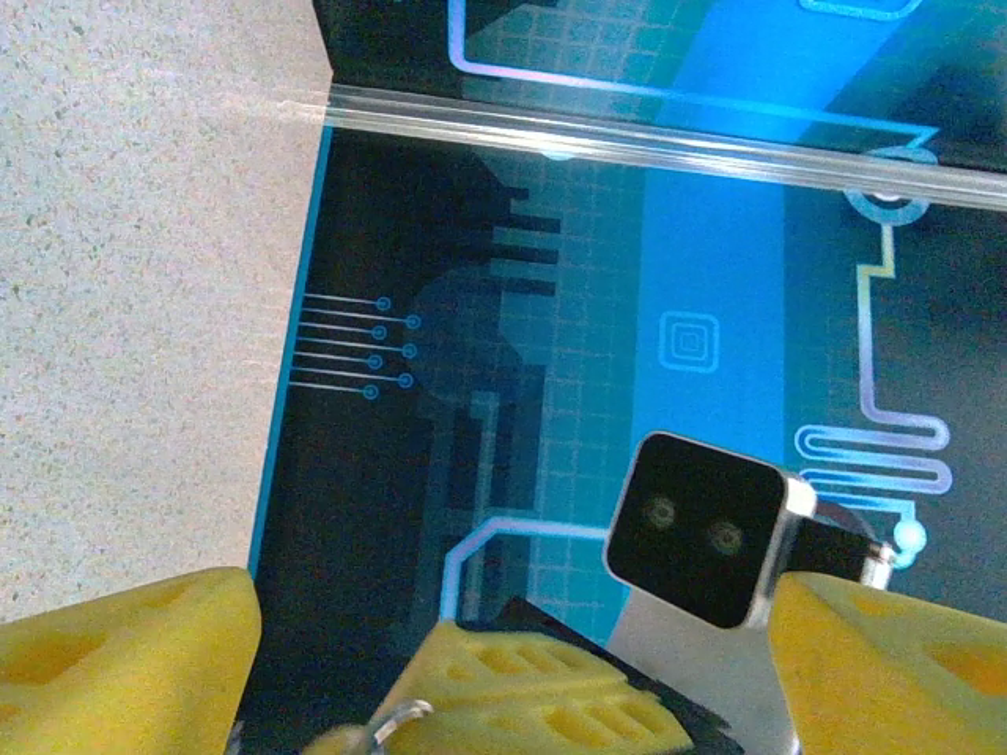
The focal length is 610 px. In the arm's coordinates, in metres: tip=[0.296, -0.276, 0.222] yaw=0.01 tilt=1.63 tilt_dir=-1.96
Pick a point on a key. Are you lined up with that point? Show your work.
Key: at (398, 722)
Going straight down, the gripper lands: left of the picture
Offset right in the picture ≈ -0.002 m
Offset up in the picture ≈ 0.017 m
Picture right, in the arm's axes = (cos(yaw), sin(yaw)) = (cos(0.01), sin(0.01)) = (1.000, 0.010)
Picture up, in the arm's axes = (-sin(yaw), cos(yaw)) = (-0.010, 1.000)
Move = offset right × picture right + offset up × picture up = -0.002 × (1.000, 0.010) + 0.017 × (-0.010, 1.000) = (-0.002, 0.017) m
New position = tip + move = (0.296, -0.276) + (-0.002, 0.017) = (0.294, -0.259) m
Distance to move = √((-0.002)² + 0.017²) = 0.017 m
Lined up (within 0.02 m)? 0.017 < 0.02, so yes
